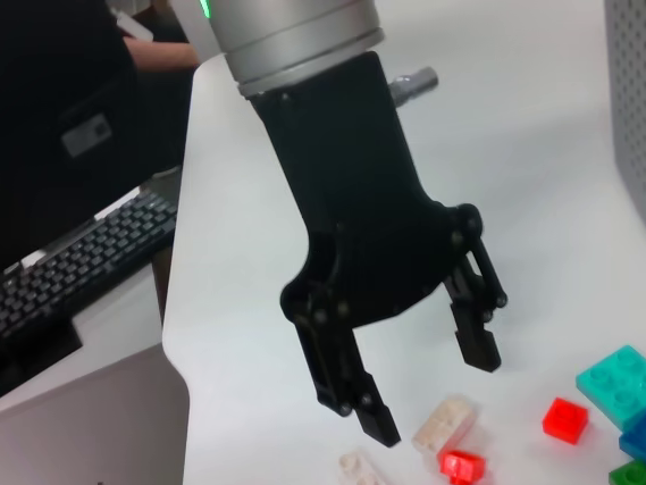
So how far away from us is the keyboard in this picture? It's 86 centimeters away.
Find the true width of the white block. 2 centimeters
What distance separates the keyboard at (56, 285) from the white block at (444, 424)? I'd say 67 centimeters.
